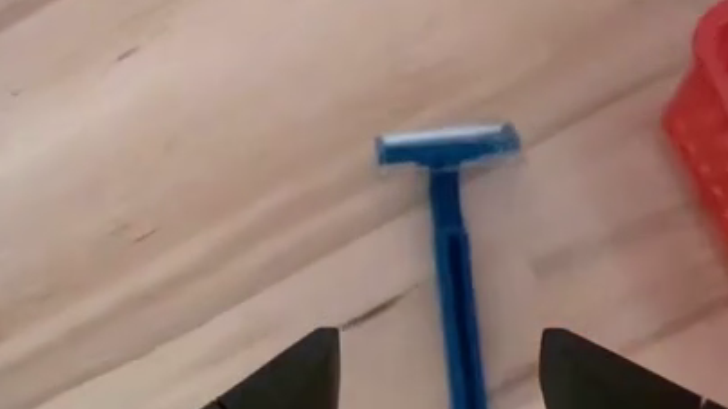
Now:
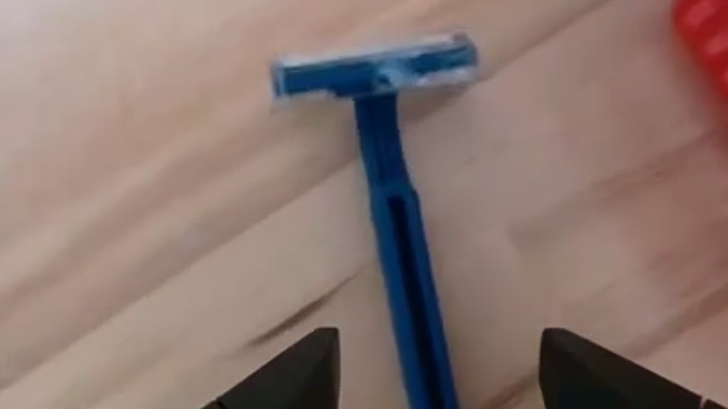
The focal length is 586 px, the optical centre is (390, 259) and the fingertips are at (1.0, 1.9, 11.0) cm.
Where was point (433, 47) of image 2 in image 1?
[488, 136]
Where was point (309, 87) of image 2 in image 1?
[401, 159]
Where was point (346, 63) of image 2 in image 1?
[427, 145]
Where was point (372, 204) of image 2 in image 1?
[435, 239]
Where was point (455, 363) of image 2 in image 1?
[485, 350]
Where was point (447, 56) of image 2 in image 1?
[498, 145]
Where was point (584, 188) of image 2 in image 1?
[590, 233]
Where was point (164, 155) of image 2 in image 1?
[286, 192]
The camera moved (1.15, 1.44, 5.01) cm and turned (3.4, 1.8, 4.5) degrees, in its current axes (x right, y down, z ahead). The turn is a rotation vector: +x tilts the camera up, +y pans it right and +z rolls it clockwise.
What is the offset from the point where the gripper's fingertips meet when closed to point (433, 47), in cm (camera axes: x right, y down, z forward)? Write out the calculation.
Same point in image 1: (488, 136)
Lens distortion: small
With the camera's turn undone = (488, 136) rotated by (-3.4, -1.8, -4.5) degrees = (460, 166)
Shift in y = 166 - 47 = 119 px
Pixels from centre = 166 - 259 = -93 px
Depth = (focal length * move down - pixels from centre * move ahead) / shift = (586 * 1.44 - (-93) * 5.01) / 119 = (843.84 - (-465.93)) / 119 = 1309.77 / 119 = 11.0 cm
Right of the camera = (x - centre x) * depth / focal length = (433 - 390) * 11.0 / 586 = 0.8 cm
Down from the camera = (y - centre y) * depth / focal length = (47 - 259) * 11.0 / 586 = -4.0 cm
From the fingertips = (right, down, depth) - fingertips = (0.8, -4.0, 11.0) - (1.0, 1.9, 11.0) = (-0.2, -5.9, 0.0) cm
Would closing now pinch that exact spot? no
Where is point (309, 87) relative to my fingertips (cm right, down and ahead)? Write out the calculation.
Same point in image 1: (401, 159)
Lens distortion: small
With the camera's turn undone = (401, 159) rotated by (-3.4, -1.8, -4.5) degrees = (376, 195)
Shift in y = 195 - 87 = 108 px
Pixels from centre = 195 - 259 = -64 px
Depth = (focal length * move down - pixels from centre * move ahead) / shift = (586 * 1.44 - (-64) * 5.01) / 108 = (843.84 - (-320.64)) / 108 = 1164.48 / 108 = 10.8 cm
Right of the camera = (x - centre x) * depth / focal length = (309 - 390) * 10.8 / 586 = -1.5 cm
Down from the camera = (y - centre y) * depth / focal length = (87 - 259) * 10.8 / 586 = -3.2 cm
From the fingertips = (right, down, depth) - fingertips = (-1.5, -3.2, 10.8) - (1.0, 1.9, 11.0) = (-2.5, -5.1, -0.2) cm
Would closing now pinch that exact spot? no
